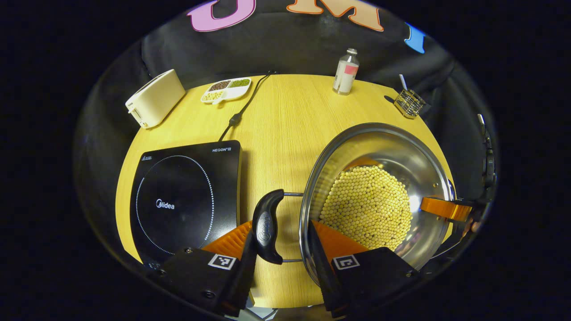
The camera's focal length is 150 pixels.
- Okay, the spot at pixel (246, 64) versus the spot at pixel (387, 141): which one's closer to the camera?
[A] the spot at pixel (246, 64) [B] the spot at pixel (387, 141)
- [B]
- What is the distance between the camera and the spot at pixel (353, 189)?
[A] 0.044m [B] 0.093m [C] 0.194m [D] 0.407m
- [C]
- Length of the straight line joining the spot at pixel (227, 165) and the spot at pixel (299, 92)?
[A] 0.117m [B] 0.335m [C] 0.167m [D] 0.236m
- [B]
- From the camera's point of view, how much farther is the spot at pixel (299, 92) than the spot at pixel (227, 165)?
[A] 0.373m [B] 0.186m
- [B]
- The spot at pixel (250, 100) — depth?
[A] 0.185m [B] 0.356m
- [B]
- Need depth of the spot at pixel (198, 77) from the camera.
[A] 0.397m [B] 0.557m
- [A]
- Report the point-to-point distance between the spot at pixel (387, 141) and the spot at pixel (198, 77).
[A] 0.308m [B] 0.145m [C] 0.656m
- [C]
